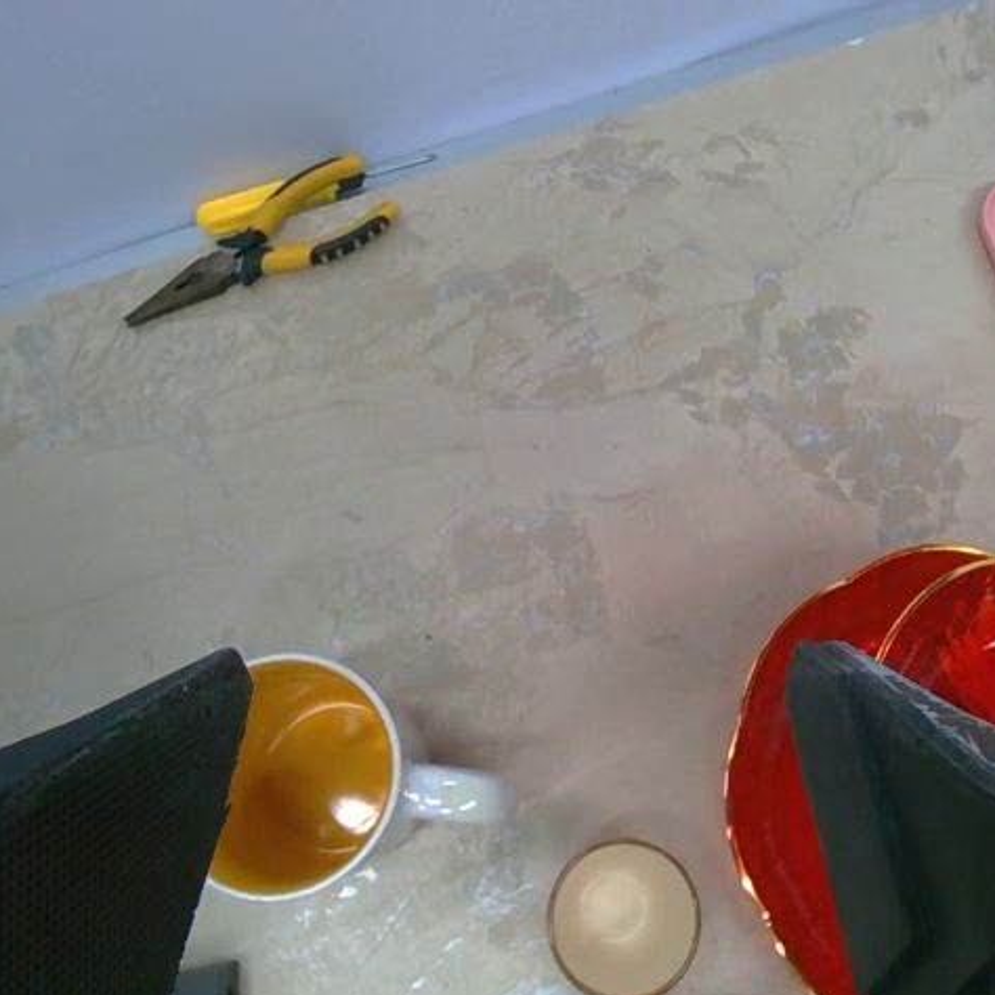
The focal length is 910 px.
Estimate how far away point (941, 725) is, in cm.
10.4
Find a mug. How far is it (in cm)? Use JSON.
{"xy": [294, 779], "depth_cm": 42.5}
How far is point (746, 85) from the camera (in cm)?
57.7
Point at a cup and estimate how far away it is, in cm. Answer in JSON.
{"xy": [622, 920], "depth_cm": 38.2}
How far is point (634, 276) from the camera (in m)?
0.531
